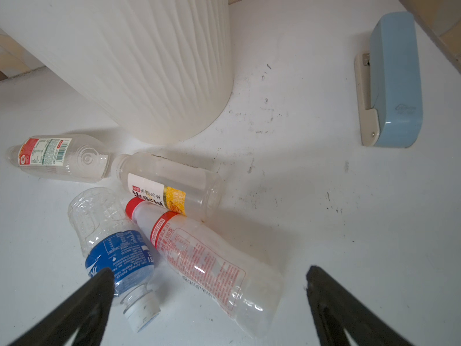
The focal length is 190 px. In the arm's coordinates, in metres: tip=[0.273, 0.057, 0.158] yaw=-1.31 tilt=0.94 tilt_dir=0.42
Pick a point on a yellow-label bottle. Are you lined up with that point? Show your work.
Yellow-label bottle: at (172, 185)
Spot straight below the gripper: (230, 274)
Error right in the image ≈ -0.061 m
Error up in the image ≈ 0.085 m
Image right, in the arm's axes = (cos(yaw), sin(yaw)) = (cos(-1.31), sin(-1.31)) = (0.258, -0.966)
Image up, in the arm's axes = (-sin(yaw), cos(yaw)) = (0.966, 0.258)
Move = error right · image right + error up · image up = -0.061 · (0.258, -0.966) + 0.085 · (0.966, 0.258) = (0.066, 0.081) m
New position = tip + move = (0.273, 0.057) + (0.066, 0.081) = (0.339, 0.138) m
Distance to move = √(0.066² + 0.081²) = 0.104 m
Lined up (within 0.02 m)? 0.104 ≥ 0.02, so no
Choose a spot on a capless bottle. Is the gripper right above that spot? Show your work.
Capless bottle: at (56, 157)
Spot straight below the gripper: (230, 274)
Error right in the image ≈ -0.229 m
Error up in the image ≈ 0.134 m
Image right, in the arm's axes = (cos(yaw), sin(yaw)) = (cos(-1.31), sin(-1.31)) = (0.258, -0.966)
Image up, in the arm's axes = (-sin(yaw), cos(yaw)) = (0.966, 0.258)
Move = error right · image right + error up · image up = -0.229 · (0.258, -0.966) + 0.134 · (0.966, 0.258) = (0.070, 0.256) m
New position = tip + move = (0.273, 0.057) + (0.070, 0.256) = (0.343, 0.313) m
Distance to move = √(0.070² + 0.256²) = 0.265 m
Lined up (within 0.02 m)? 0.265 ≥ 0.02, so no
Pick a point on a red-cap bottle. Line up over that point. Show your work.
Red-cap bottle: at (197, 263)
Spot straight below the gripper: (230, 274)
Error right in the image ≈ -0.032 m
Error up in the image ≈ 0.009 m
Image right, in the arm's axes = (cos(yaw), sin(yaw)) = (cos(-1.31), sin(-1.31)) = (0.258, -0.966)
Image up, in the arm's axes = (-sin(yaw), cos(yaw)) = (0.966, 0.258)
Move = error right · image right + error up · image up = -0.032 · (0.258, -0.966) + 0.009 · (0.966, 0.258) = (0.000, 0.033) m
New position = tip + move = (0.273, 0.057) + (0.000, 0.033) = (0.273, 0.090) m
Distance to move = √(0.000² + 0.033²) = 0.033 m
Lined up before moving (within 0.02 m)? 0.033 ≥ 0.02, so no
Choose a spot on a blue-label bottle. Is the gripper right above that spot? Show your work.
Blue-label bottle: at (119, 254)
Spot straight below the gripper: (230, 274)
Error right in the image ≈ -0.117 m
Error up in the image ≈ 0.018 m
Image right, in the arm's axes = (cos(yaw), sin(yaw)) = (cos(-1.31), sin(-1.31)) = (0.258, -0.966)
Image up, in the arm's axes = (-sin(yaw), cos(yaw)) = (0.966, 0.258)
Move = error right · image right + error up · image up = -0.117 · (0.258, -0.966) + 0.018 · (0.966, 0.258) = (-0.013, 0.118) m
New position = tip + move = (0.273, 0.057) + (-0.013, 0.118) = (0.260, 0.175) m
Distance to move = √((-0.013)² + 0.118²) = 0.119 m
Lined up (within 0.02 m)? 0.119 ≥ 0.02, so no
